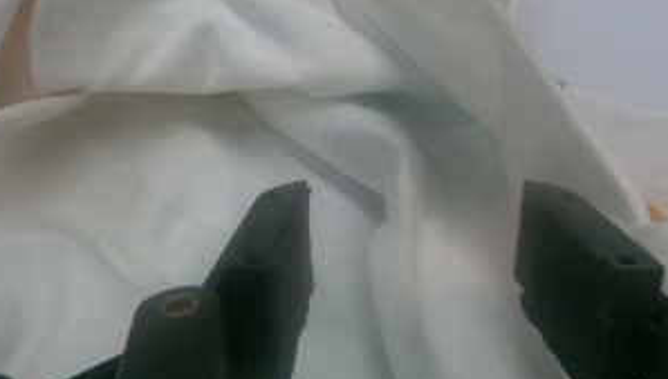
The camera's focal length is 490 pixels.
(1) Range to the white cloth bag near (155, 149)?
[A] 22.0 centimeters
[B] 11.6 centimeters
Solution: A
(2) Range to the point at (431, 43)?
[A] 72.1 centimeters
[B] 142.3 centimeters
[C] 18.5 centimeters
[D] 36.5 centimeters
Solution: C
(3) Range to the point at (377, 254)?
[A] 3.8 centimeters
[B] 17.9 centimeters
[C] 8.2 centimeters
[D] 39.1 centimeters
Solution: B
(4) Range to the point at (258, 375)?
[A] 26.8 centimeters
[B] 7.6 centimeters
[C] 14.2 centimeters
[D] 50.6 centimeters
Solution: B
(5) Range to the point at (559, 207)?
[A] 4.6 centimeters
[B] 2.4 centimeters
[C] 8.7 centimeters
[D] 16.6 centimeters
Solution: C
